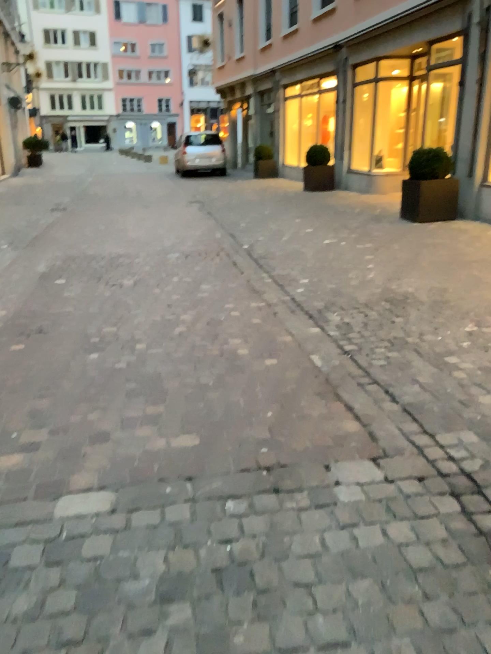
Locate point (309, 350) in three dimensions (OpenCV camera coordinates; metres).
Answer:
(0.41, 0.19, 3.45)

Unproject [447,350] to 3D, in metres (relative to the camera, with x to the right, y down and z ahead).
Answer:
(1.25, 0.19, 3.38)

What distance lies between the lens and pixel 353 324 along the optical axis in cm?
391

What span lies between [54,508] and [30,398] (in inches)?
39.1

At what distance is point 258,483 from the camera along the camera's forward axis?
2102mm

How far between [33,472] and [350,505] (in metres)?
1.25

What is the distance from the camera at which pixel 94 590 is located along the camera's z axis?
162 cm

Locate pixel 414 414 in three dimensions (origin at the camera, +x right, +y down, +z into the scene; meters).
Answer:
(0.82, 0.45, 2.64)

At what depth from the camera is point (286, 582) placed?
1.65 m

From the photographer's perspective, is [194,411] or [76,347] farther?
[76,347]

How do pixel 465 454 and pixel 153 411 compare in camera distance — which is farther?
pixel 153 411

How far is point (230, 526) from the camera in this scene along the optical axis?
1.87 m

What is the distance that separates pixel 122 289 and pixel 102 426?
252 cm

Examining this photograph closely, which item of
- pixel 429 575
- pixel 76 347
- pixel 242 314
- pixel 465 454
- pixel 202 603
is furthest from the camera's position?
pixel 242 314

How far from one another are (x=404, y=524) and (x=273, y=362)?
1473mm

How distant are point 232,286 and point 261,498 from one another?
10.2 ft

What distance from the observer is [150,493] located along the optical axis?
6.72 ft

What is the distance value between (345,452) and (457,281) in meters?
3.08

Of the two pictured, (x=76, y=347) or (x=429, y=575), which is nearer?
(x=429, y=575)

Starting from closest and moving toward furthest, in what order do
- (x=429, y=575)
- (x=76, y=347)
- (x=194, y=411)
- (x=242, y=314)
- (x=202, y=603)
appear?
(x=202, y=603) < (x=429, y=575) < (x=194, y=411) < (x=76, y=347) < (x=242, y=314)

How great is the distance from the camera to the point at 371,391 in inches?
114

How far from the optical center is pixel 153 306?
14.3ft

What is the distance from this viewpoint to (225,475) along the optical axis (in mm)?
2152
